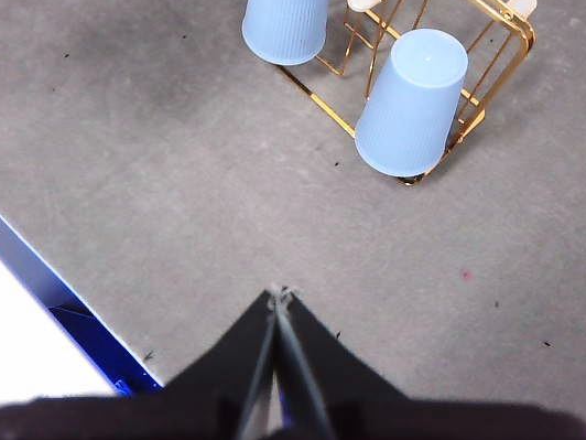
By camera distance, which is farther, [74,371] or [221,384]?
[74,371]

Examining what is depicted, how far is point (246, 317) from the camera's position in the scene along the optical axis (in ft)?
0.364

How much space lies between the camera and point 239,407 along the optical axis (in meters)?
0.075

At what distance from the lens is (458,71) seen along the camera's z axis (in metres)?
0.358

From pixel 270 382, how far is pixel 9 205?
1.369ft

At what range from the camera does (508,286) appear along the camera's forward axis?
18.39 inches

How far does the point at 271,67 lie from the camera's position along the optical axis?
1.710 feet

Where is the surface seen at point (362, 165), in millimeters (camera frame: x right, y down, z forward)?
(70, -54, 495)

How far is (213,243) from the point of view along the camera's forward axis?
0.455 metres

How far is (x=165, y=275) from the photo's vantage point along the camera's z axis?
0.442m

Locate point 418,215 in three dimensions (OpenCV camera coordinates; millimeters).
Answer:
(121, -4, 483)

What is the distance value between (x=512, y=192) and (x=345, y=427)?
48.5 cm

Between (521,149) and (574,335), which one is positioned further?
(521,149)

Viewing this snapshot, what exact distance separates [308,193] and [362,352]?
15.4 cm

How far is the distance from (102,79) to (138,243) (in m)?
0.179

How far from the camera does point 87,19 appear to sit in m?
0.521

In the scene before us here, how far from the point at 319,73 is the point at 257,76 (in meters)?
0.067

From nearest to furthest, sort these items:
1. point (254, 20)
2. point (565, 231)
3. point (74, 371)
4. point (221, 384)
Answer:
point (221, 384)
point (74, 371)
point (254, 20)
point (565, 231)

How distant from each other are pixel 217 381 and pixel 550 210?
0.491 meters

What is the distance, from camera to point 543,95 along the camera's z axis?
1.769 ft

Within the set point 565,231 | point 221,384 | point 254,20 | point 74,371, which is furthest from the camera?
point 565,231

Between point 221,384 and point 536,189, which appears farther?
point 536,189

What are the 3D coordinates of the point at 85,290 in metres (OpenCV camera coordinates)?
(-0.180, 0.061, 0.430)
